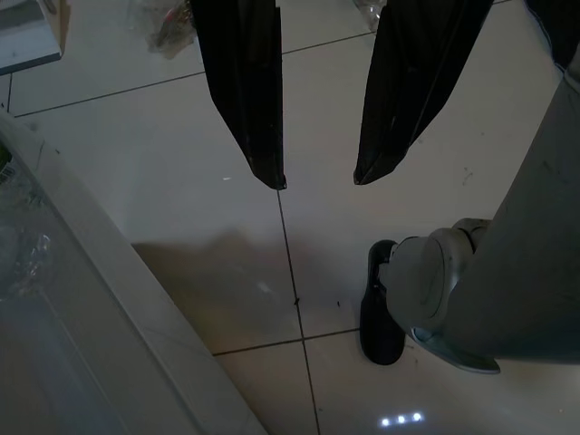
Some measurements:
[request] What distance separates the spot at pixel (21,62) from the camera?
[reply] 76.3 centimetres.
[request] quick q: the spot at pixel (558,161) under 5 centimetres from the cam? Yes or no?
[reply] No.
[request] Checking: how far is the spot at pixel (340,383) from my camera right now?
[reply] The spot at pixel (340,383) sits about 57.8 centimetres away.
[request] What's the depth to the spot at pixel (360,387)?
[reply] Looks like 57.2 centimetres.
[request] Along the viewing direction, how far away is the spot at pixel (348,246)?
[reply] The spot at pixel (348,246) sits about 62.2 centimetres away.
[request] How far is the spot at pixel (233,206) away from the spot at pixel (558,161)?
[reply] Just about 56.5 centimetres.
